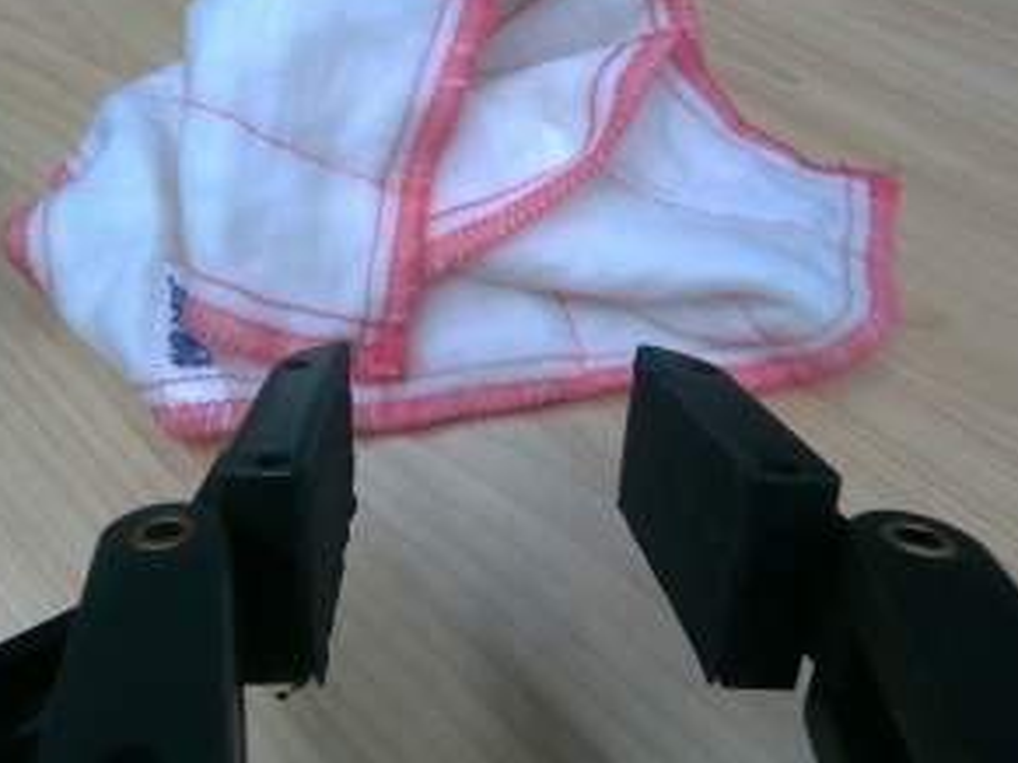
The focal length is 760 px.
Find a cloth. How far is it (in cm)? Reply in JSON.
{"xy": [439, 169], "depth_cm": 17.4}
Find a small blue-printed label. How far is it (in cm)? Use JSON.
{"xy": [190, 355], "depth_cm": 15.9}
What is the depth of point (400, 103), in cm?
16.6
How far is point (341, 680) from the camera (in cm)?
13.9
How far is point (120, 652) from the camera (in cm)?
5.6
